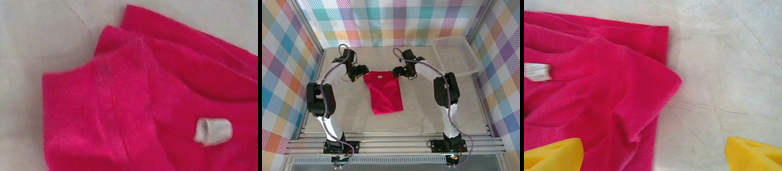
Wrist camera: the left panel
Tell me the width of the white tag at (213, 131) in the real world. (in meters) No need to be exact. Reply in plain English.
For the white tag at (213, 131), the width is 0.02m.
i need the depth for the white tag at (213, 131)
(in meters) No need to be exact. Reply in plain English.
Relative to the camera, the white tag at (213, 131) sits at a depth of 0.19m.
